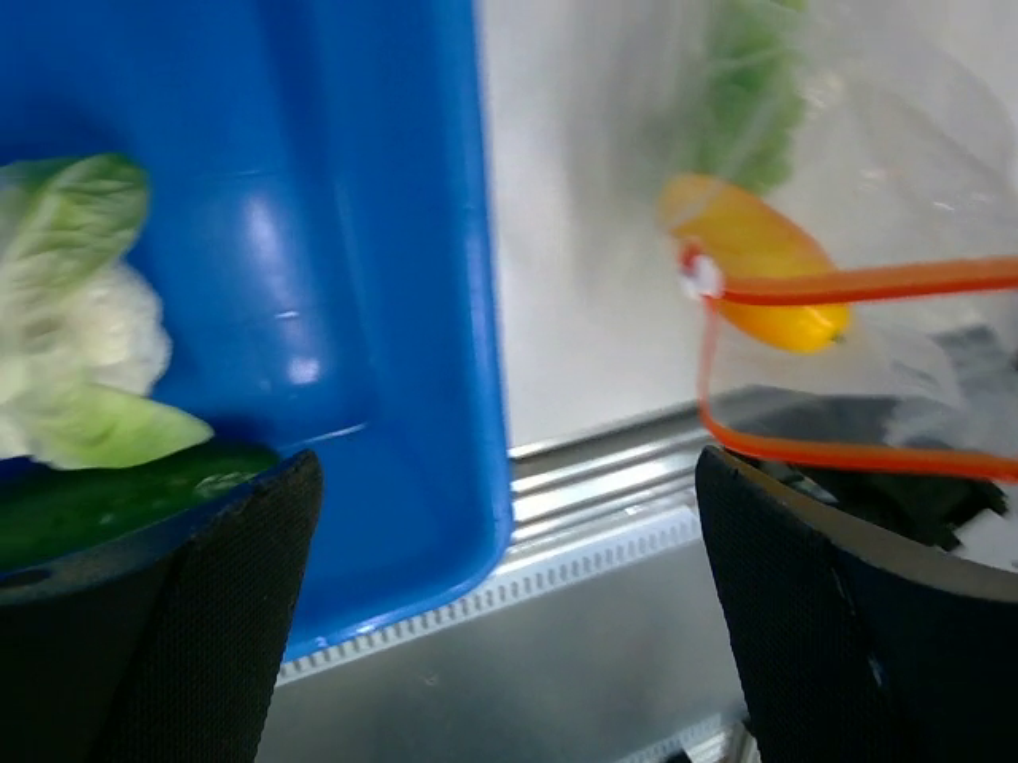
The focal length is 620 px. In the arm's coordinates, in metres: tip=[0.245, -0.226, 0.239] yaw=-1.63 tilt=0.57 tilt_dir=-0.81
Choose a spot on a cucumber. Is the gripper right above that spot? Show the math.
Cucumber: pixel (112, 509)
Spot straight below the gripper: (342, 244)
Error right in the picture ≈ -0.135 m
Error up in the picture ≈ -0.112 m
Picture right, in the arm's axes = (cos(yaw), sin(yaw)) = (cos(-1.63), sin(-1.63)) = (-0.059, -0.998)
Picture up, in the arm's axes = (-sin(yaw), cos(yaw)) = (0.998, -0.059)
Move = error right * picture right + error up * picture up = -0.135 * (-0.059, -0.998) + (-0.112) * (0.998, -0.059) = (-0.104, 0.141) m
Goal = tip + move = (0.245, -0.226) + (-0.104, 0.141) = (0.141, -0.085) m
Distance to move = sqrt((-0.104)^2 + 0.141^2) = 0.175 m
Lined up (within 0.02 m)? 0.175 >= 0.02, so no
